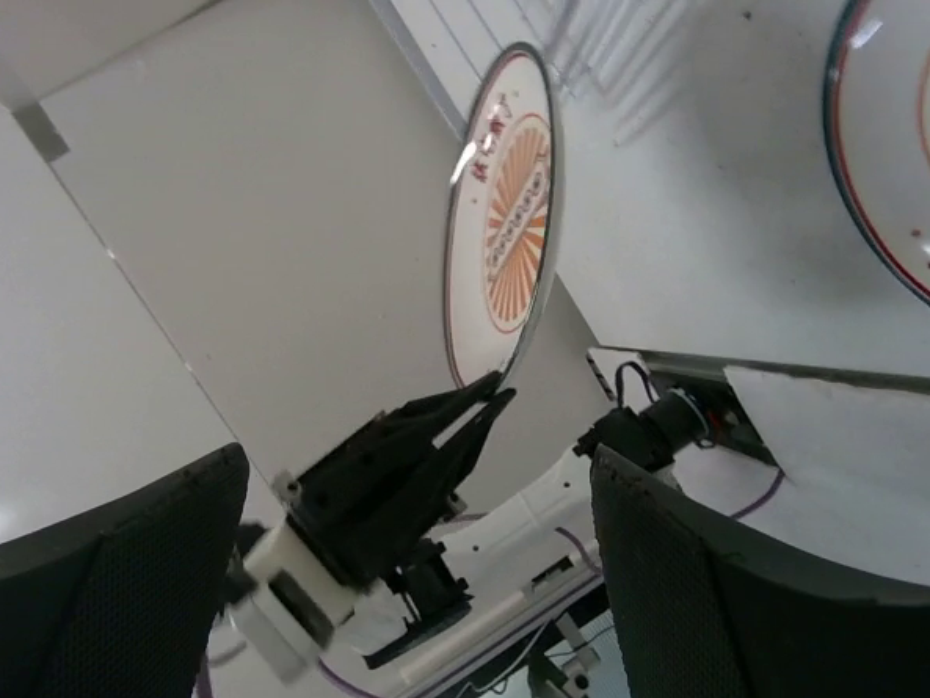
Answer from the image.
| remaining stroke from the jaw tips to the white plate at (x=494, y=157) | 280 mm. |
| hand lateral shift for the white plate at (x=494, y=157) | 37 mm to the right. |
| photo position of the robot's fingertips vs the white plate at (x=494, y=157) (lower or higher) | Lower. |
